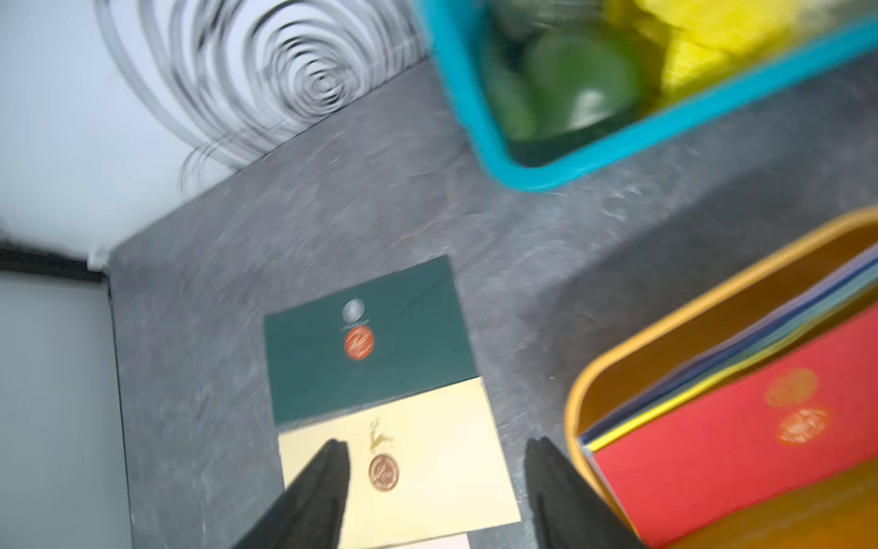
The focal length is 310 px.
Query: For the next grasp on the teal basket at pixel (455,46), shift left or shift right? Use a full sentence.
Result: For alignment with the teal basket, the direction of travel is right.
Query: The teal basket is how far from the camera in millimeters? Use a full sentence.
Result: The teal basket appears at a camera distance of 208 mm.
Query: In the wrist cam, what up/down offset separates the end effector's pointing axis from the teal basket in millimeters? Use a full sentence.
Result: On the wrist cam picture, the teal basket is away from where the fingers aim, vertically, by 124 mm up.
